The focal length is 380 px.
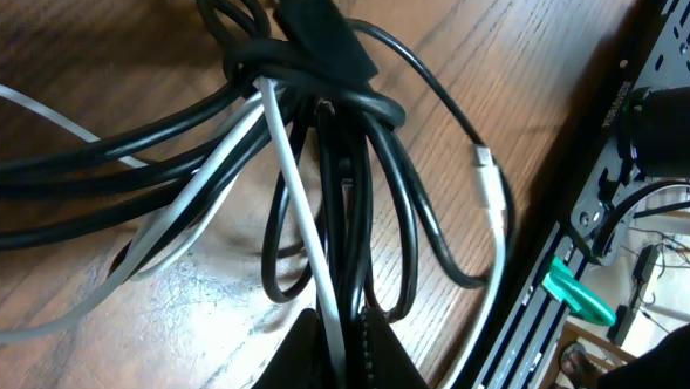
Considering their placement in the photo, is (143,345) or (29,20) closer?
(29,20)

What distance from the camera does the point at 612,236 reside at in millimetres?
266

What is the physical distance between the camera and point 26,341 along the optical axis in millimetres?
136

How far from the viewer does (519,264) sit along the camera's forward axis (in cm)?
26.0

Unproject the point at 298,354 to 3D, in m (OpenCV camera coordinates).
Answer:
(-0.009, 0.029, 0.069)

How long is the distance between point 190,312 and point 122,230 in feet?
0.147

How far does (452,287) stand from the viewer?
240mm

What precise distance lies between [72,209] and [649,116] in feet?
1.090

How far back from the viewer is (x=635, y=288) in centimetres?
225.2

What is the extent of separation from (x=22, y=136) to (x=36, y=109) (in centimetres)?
1.1

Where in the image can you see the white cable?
(298,207)

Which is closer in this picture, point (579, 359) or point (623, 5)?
point (623, 5)

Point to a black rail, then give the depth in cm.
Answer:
(573, 254), 26.9 cm

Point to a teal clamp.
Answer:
(579, 292)

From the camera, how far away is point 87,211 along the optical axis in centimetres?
14.2

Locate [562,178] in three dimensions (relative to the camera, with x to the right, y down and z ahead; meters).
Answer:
(0.158, -0.011, 0.276)

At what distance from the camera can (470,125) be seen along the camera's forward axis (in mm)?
230

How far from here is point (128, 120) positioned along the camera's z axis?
14.7 cm

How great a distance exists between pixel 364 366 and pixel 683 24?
410 millimetres

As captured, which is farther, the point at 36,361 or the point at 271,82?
the point at 36,361
